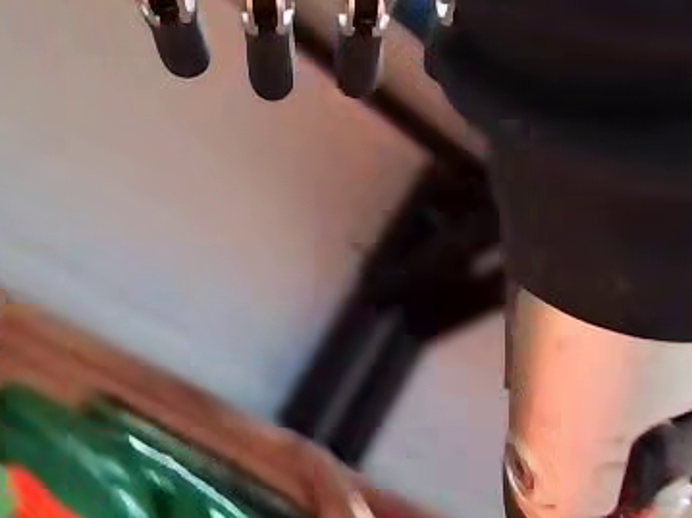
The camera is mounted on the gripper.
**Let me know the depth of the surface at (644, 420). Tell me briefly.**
About 9 centimeters from the camera.

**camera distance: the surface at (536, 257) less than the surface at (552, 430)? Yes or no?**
yes

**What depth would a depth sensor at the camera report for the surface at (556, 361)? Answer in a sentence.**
The surface at (556, 361) sits about 9 centimeters away.

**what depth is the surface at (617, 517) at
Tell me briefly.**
Somewhere near 11 centimeters.

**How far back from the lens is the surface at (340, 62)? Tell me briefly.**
Close to 18 centimeters.

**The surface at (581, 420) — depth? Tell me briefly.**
Roughly 10 centimeters from the viewpoint.

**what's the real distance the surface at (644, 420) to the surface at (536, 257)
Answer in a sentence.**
The distance is about 3 centimeters.

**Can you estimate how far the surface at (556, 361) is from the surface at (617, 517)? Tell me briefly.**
Approximately 4 centimeters.

